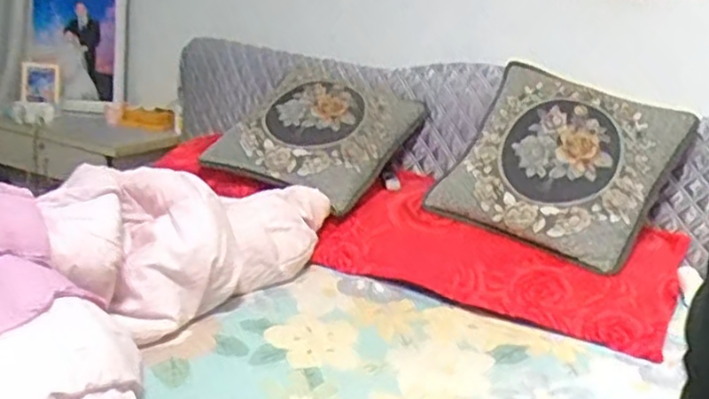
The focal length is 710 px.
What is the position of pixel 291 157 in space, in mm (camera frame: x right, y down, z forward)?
(-142, -95, 1591)

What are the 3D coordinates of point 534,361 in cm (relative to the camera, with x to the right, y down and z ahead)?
(30.2, 27.1, 118.6)

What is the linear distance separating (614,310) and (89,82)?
1803mm

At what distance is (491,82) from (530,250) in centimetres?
53.5

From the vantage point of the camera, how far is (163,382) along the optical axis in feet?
3.35

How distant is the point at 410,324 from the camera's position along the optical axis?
1270 millimetres

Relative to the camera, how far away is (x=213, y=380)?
102.7cm

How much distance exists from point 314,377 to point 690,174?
0.96 metres

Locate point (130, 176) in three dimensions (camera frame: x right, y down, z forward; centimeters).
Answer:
(-39.3, -4.0, 124.4)

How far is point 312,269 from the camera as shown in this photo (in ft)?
4.68

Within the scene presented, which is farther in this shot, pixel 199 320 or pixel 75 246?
pixel 199 320

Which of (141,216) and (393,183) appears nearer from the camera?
(141,216)

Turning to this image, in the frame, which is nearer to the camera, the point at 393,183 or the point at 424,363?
the point at 424,363

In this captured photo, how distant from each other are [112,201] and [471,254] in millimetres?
702

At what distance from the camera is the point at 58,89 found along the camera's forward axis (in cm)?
235.2

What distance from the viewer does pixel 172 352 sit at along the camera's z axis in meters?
1.12

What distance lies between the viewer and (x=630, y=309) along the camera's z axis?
128.5 centimetres

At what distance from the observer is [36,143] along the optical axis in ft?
7.28

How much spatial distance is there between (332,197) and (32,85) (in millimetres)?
1351

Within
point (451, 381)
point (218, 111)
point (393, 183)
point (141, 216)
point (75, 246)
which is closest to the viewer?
point (75, 246)

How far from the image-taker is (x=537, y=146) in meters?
1.49

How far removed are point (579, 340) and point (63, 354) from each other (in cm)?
86.4

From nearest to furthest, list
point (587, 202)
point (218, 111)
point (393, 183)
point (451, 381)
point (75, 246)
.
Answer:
point (75, 246), point (451, 381), point (587, 202), point (393, 183), point (218, 111)
